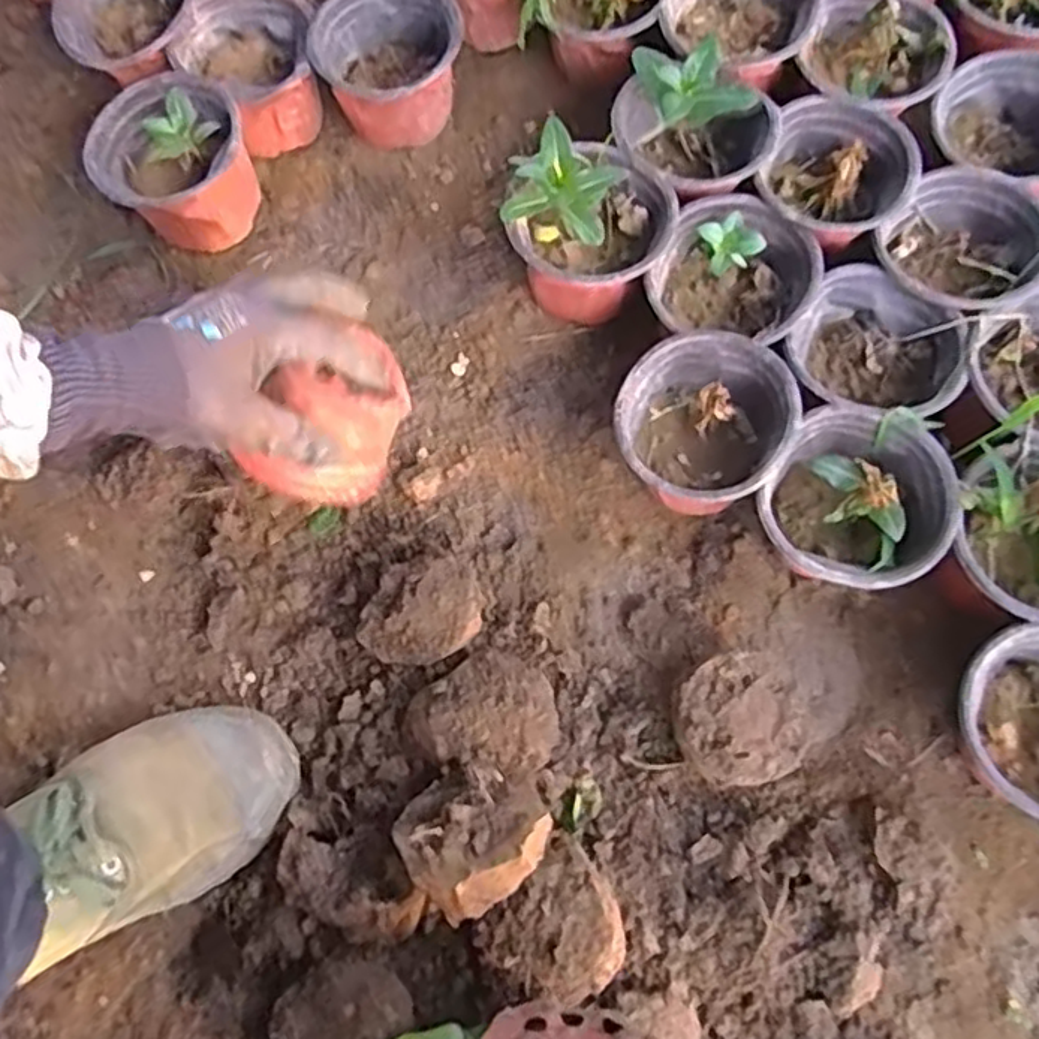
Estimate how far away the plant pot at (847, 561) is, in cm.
48.2
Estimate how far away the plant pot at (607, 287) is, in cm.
53.8
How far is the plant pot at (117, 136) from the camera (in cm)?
56.9
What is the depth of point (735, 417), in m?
0.466
